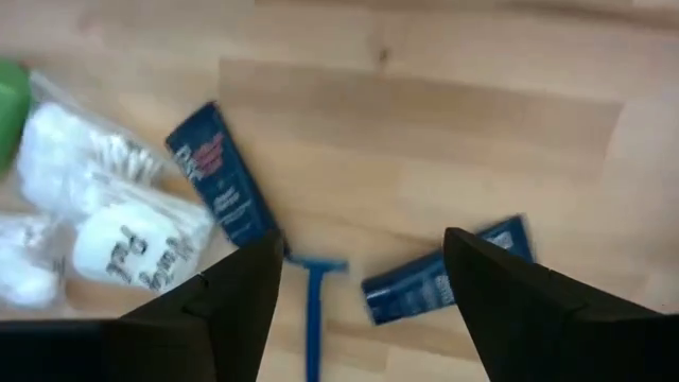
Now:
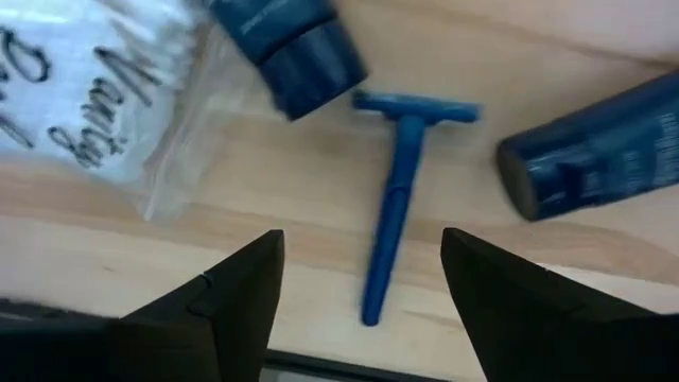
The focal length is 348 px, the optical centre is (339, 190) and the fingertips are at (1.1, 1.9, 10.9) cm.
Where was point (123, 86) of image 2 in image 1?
[176, 254]
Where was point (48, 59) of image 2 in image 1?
[146, 244]
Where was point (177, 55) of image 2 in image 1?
[203, 237]
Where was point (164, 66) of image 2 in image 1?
[197, 243]
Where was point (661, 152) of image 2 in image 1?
[424, 292]
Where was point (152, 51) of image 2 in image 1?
[192, 237]
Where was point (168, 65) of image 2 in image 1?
[198, 242]
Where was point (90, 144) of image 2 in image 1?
[156, 280]
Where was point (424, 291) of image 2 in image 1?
[341, 365]
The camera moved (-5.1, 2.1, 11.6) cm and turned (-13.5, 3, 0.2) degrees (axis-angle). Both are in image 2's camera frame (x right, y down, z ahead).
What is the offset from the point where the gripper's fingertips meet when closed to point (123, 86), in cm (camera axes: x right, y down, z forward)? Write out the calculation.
Same point in image 1: (176, 254)
Lens distortion: small
With the camera's turn undone = (176, 254) rotated by (13.5, -3, -0.2) degrees = (156, 172)
Parallax in y = 172 - 86 = 86 px
Pixels from centre = 172 - 190 = -18 px
Depth = (focal length * move down - pixels from centre * move ahead) / parallax = (348 * 2.1 - (-18) * 11.6) / 86 = (730.8 - (-208.8)) / 86 = 939.6 / 86 = 10.9 cm
Right of the camera = (x - centre x) * depth / focal length = (123 - 339) * 10.9 / 348 = -6.8 cm
Down from the camera = (y - centre y) * depth / focal length = (86 - 190) * 10.9 / 348 = -3.3 cm
Offset = (right, down, depth) - fingertips = (-6.8, -3.3, 10.9) - (1.1, 1.9, 10.9) = (-7.9, -5.2, 0.0) cm
Is that point where the fingertips would close? no
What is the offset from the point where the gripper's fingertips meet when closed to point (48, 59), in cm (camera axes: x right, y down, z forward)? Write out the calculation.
Same point in image 1: (146, 244)
Lens distortion: small
With the camera's turn undone = (146, 244) rotated by (13.5, -3, -0.2) degrees = (123, 163)
Parallax in y = 163 - 59 = 104 px
Pixels from centre = 163 - 190 = -27 px
Depth = (focal length * move down - pixels from centre * move ahead) / parallax = (348 * 2.1 - (-27) * 11.6) / 104 = (730.8 - (-313.2)) / 104 = 1044 / 104 = 10.0 cm
Right of the camera = (x - centre x) * depth / focal length = (48 - 339) * 10.0 / 348 = -8.4 cm
Down from the camera = (y - centre y) * depth / focal length = (59 - 190) * 10.0 / 348 = -3.8 cm
Offset = (right, down, depth) - fingertips = (-8.4, -3.8, 10.0) - (1.1, 1.9, 10.9) = (-9.5, -5.7, -0.9) cm
Is that point where the fingertips would close? no
